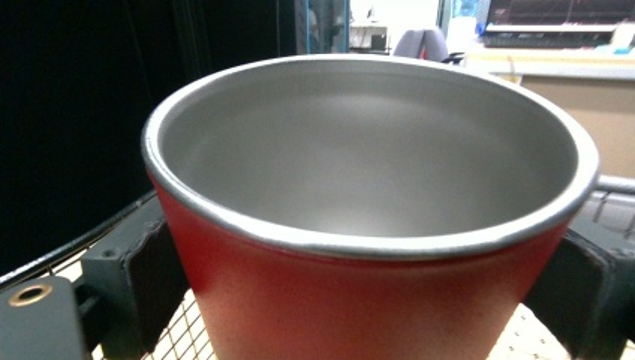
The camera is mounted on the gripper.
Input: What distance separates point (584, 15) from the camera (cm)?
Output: 132.5 centimetres or so.
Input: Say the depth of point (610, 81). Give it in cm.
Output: Around 108.6 centimetres.
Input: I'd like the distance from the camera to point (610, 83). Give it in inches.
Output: Somewhere near 42.8 inches.
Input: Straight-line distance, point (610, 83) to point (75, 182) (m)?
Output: Best guess: 1.755 metres.
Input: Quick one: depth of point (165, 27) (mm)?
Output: 1149 millimetres or so.
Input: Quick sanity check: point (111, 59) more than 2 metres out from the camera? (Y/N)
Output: N
